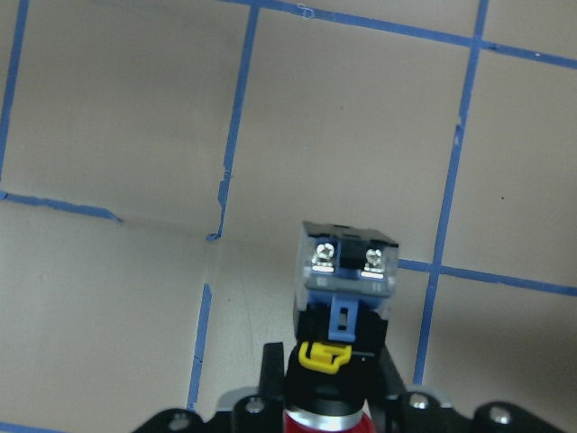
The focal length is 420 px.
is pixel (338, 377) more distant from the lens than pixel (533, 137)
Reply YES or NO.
NO
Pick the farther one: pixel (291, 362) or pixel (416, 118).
pixel (416, 118)
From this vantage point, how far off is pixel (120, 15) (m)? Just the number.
0.417
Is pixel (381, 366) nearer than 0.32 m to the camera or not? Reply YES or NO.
YES
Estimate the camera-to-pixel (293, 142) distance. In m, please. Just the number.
0.432
